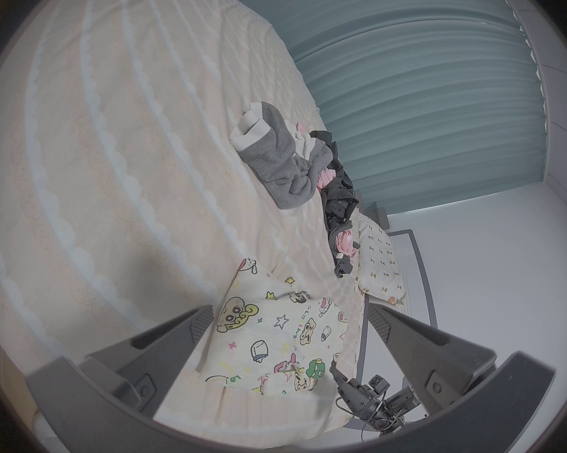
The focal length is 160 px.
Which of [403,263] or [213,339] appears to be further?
[403,263]

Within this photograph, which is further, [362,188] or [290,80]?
[362,188]

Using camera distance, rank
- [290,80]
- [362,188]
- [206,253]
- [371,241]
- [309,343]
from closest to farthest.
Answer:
[206,253] < [309,343] < [290,80] < [371,241] < [362,188]

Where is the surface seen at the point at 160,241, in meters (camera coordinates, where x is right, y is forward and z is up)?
(-0.126, 0.146, -0.016)

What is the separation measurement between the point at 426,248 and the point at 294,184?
136.8 cm

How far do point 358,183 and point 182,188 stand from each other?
1609 millimetres

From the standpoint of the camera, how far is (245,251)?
0.242m

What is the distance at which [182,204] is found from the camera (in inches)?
6.81

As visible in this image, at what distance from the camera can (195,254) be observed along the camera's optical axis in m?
0.178

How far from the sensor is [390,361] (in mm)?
628

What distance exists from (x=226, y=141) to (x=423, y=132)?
5.097ft

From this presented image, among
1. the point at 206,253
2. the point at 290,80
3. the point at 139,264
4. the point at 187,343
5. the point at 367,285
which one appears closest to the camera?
the point at 187,343

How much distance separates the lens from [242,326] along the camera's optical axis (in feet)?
0.544

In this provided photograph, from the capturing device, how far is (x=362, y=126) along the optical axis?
1133 millimetres

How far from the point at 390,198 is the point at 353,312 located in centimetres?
127.4

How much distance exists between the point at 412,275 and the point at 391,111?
125.5 centimetres

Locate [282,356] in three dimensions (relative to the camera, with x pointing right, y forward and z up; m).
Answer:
(-0.003, 0.187, -0.176)

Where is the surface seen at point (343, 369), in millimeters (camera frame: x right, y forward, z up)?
(234, 498, -566)

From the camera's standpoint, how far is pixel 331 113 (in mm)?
1147

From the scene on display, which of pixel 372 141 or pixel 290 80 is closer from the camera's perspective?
pixel 290 80

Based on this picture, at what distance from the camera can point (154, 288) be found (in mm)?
130

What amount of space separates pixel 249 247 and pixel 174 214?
11.7 cm

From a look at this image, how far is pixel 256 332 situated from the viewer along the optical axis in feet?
0.562
